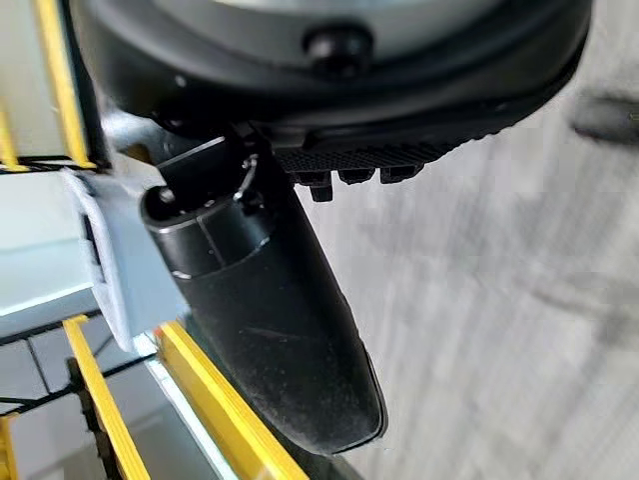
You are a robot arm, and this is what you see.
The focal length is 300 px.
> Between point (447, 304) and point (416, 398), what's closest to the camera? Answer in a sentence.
From the camera's viewpoint, the closer of point (447, 304) and point (416, 398) is point (447, 304).
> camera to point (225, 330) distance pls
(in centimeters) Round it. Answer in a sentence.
Looking through the camera, point (225, 330) is about 7 cm away.
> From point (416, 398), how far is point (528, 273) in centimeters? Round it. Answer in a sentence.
The 3D distance between point (416, 398) and point (528, 273) comes to 44 cm.
